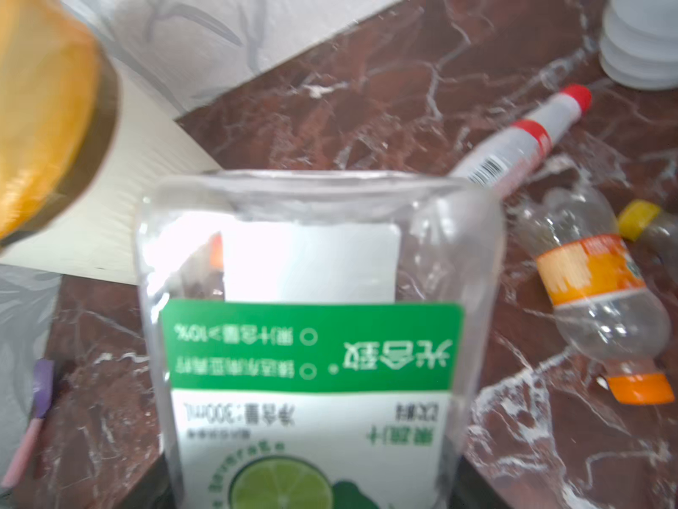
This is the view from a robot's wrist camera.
<question>Can you tell how far the point at (105, 27) is from the camera?</question>
<answer>0.457m</answer>
<question>Tell me the distance between the camera and the point at (612, 176).</question>
<answer>0.308m</answer>
<question>Camera-to-point at (641, 480) range?</question>
<answer>0.245m</answer>
<question>Looking at this photo, what's the depth of the point at (497, 72)?</question>
<answer>0.376m</answer>
<question>How much distance separates the camera from the point at (323, 132)?</question>
<answer>0.445m</answer>
<question>closest to cam between the point at (113, 480) and the point at (204, 131)?</question>
<answer>The point at (113, 480)</answer>
<question>How far is the point at (641, 480) away from the point at (105, 27)?</question>
<answer>0.855m</answer>
